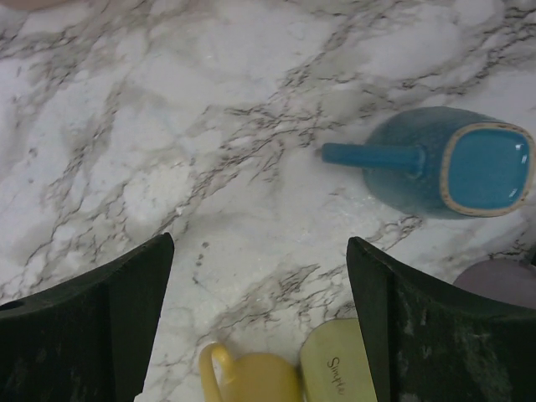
With left and right reversed by mistake, which of the yellow mug at pixel (260, 377) or the blue mug at pixel (438, 162) would be picked as 'the one on the left'? Answer: the blue mug
To make 'the blue mug at pixel (438, 162) is ___ the camera than the yellow mug at pixel (260, 377)' false, which would you put in the blank, closer to or farther from? Answer: farther from
A scan reads the image's pixels row by row starting from the top. Which does it reach first, the yellow mug at pixel (260, 377) or the blue mug at pixel (438, 162)? Answer: the blue mug
If the yellow mug at pixel (260, 377) were put where the blue mug at pixel (438, 162) is and the blue mug at pixel (438, 162) where the yellow mug at pixel (260, 377) is, would the blue mug at pixel (438, 162) be moving toward the camera? Answer: no
To line the yellow mug at pixel (260, 377) up vertically with the blue mug at pixel (438, 162) in the picture, must the yellow mug at pixel (260, 377) slide to the left? Answer: no
